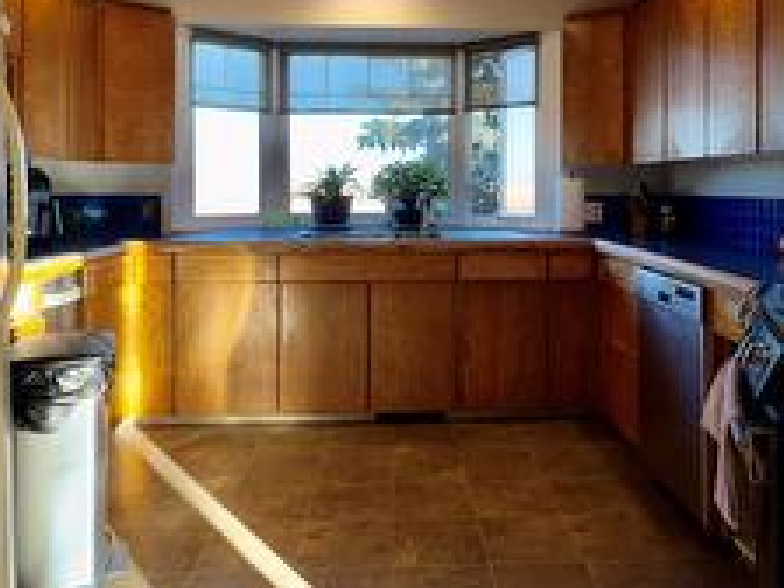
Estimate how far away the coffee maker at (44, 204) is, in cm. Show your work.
Opposite edges: (38, 166), (38, 254)
Physical size ≈ 40.4 cm
Size in the image = 254 - 166 = 88 px
Focal length ≈ 740 px
Distance from the camera = focal length * physical size / size in the image = 740 * 40.4 / 88 = 339.7 cm
